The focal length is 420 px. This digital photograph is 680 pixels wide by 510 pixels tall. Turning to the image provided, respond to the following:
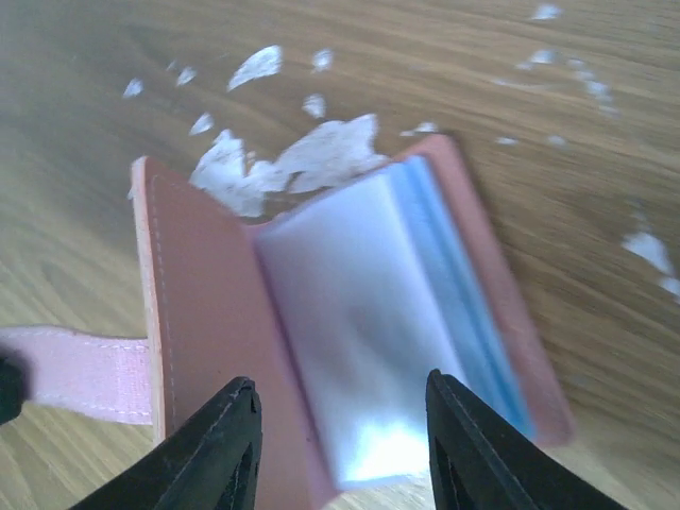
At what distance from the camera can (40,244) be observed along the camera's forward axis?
0.742 ft

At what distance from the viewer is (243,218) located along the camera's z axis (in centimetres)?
17.6

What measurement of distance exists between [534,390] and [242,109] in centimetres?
15.7

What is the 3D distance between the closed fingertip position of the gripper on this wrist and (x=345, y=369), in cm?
4.6

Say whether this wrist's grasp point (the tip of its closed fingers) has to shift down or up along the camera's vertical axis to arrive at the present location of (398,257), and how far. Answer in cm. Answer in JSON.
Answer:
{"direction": "up", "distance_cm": 3.3}

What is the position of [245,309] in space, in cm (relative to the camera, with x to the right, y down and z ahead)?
(-3.0, 1.7, 13.2)

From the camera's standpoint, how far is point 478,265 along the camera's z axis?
14.0 centimetres

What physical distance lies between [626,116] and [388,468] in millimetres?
133

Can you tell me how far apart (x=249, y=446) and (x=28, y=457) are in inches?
7.96

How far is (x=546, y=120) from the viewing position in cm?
13.5

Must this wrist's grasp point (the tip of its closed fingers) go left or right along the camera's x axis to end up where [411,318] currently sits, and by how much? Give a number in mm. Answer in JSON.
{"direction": "right", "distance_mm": 22}

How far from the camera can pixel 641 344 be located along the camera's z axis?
0.121 metres

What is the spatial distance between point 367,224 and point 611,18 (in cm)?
10.1

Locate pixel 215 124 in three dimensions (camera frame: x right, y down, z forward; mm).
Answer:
(-57, -59, 186)

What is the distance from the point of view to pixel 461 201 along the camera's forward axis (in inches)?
5.64

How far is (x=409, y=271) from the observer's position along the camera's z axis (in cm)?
13.5

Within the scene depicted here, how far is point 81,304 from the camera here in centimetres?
21.1

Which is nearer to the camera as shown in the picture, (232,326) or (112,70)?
(232,326)

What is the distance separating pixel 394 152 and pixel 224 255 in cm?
7.2

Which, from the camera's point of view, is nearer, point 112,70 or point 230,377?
point 230,377

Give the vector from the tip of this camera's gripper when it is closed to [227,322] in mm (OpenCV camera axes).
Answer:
(-33, -14, 22)

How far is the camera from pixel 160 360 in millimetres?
87

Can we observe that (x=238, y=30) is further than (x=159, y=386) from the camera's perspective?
Yes

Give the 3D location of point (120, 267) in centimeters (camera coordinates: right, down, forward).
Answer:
(-10.8, 0.5, 20.2)

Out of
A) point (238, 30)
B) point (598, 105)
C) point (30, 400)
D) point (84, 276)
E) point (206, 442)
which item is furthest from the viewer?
point (84, 276)

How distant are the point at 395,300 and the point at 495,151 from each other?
0.061 metres

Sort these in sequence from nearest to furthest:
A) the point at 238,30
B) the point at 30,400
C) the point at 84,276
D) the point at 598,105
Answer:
1. the point at 30,400
2. the point at 598,105
3. the point at 238,30
4. the point at 84,276
